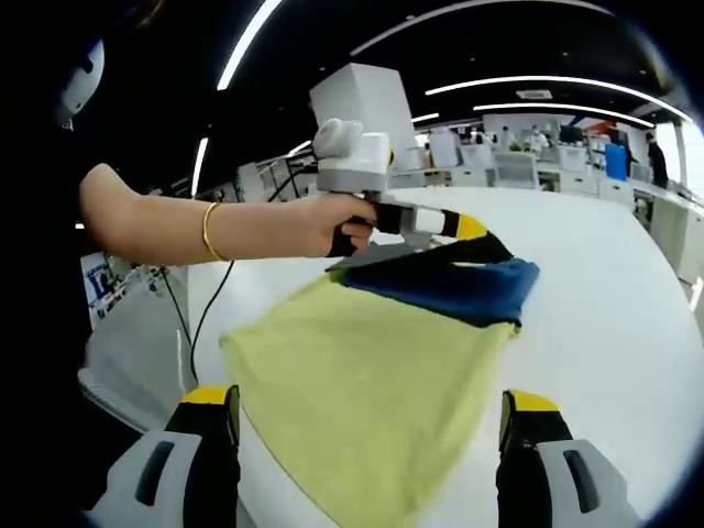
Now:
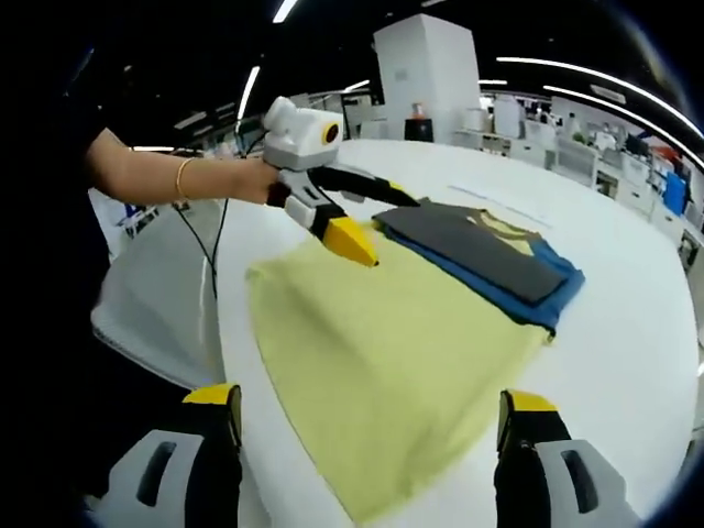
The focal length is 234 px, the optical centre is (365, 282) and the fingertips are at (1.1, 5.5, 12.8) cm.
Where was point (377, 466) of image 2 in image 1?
[375, 490]
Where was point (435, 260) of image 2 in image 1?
[390, 294]
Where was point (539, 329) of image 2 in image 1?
[503, 325]
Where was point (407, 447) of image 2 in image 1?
[401, 465]
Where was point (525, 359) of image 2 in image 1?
[494, 356]
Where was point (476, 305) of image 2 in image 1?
[438, 322]
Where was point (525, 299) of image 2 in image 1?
[483, 304]
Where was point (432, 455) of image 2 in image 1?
[428, 467]
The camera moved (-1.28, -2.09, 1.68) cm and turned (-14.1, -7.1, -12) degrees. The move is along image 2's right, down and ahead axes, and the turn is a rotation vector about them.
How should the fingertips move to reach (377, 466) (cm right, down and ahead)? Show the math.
Same point in image 1: (375, 490)
Lens distortion: too large to triangulate
Estimated depth ≈ 13.3 cm
Right of the camera ≈ 0.9 cm
Down from the camera ≈ 13.7 cm
Offset = (right, down, depth) - fingertips = (0.9, 13.7, 13.3) - (1.1, 5.5, 12.8) = (-0.2, 8.2, 0.5) cm
Between the fingers? no
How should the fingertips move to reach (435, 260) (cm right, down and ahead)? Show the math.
Same point in image 1: (390, 294)
Lens distortion: too large to triangulate
Estimated depth ≈ 30.6 cm
Right of the camera ≈ 9.5 cm
Down from the camera ≈ -3.0 cm
Offset = (right, down, depth) - fingertips = (9.5, -3.0, 30.6) - (1.1, 5.5, 12.8) = (8.4, -8.5, 17.8) cm
Between the fingers? no
